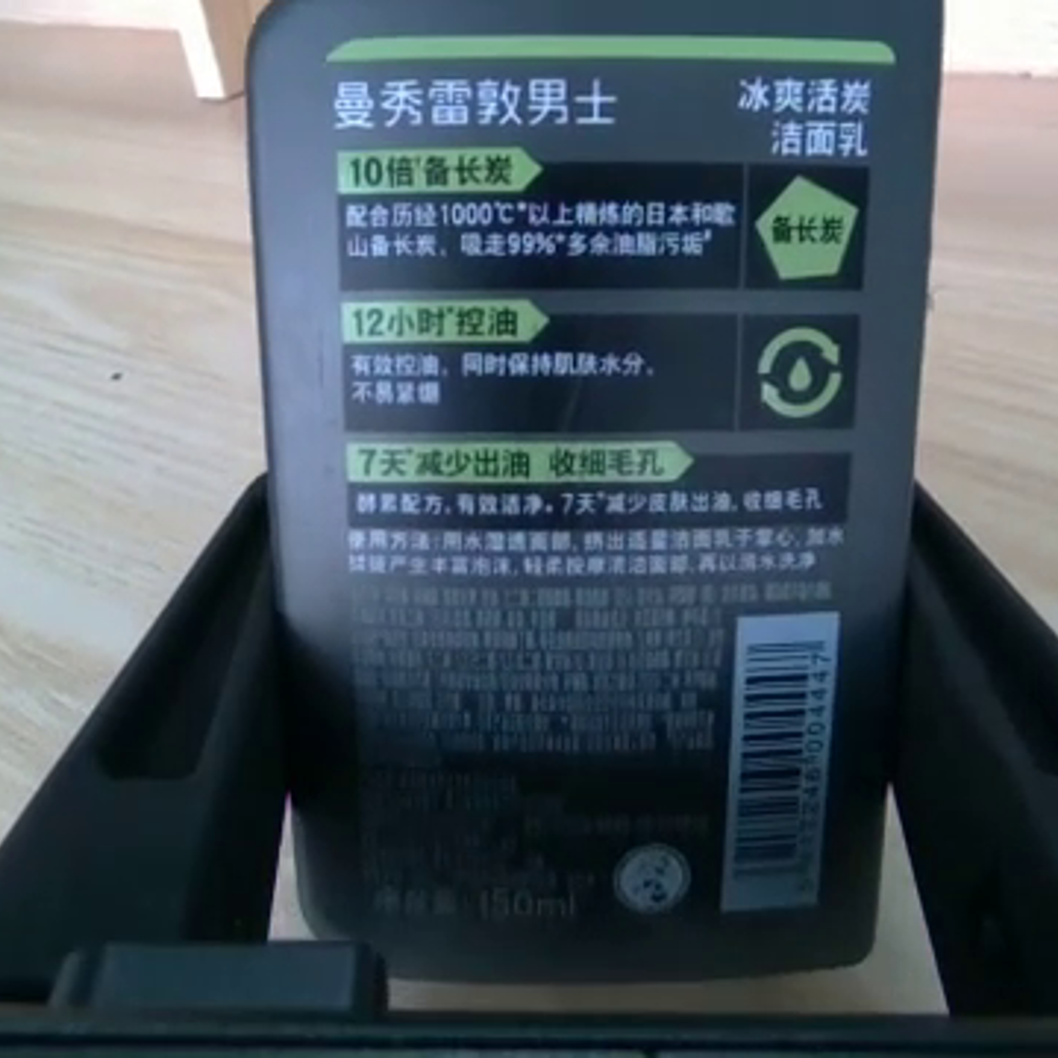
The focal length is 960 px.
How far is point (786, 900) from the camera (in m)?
0.097
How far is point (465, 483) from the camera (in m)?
0.089
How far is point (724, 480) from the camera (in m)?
0.089
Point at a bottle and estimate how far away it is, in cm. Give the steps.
Pixel: (595, 192)
Opposite edges: (271, 490), (909, 490)
Apparent size = 909 - 271 = 638 px
True size: about 6.1 cm
Depth = focal length * true size / apparent size = 960 * 6.1 / 638 = 9.2 cm
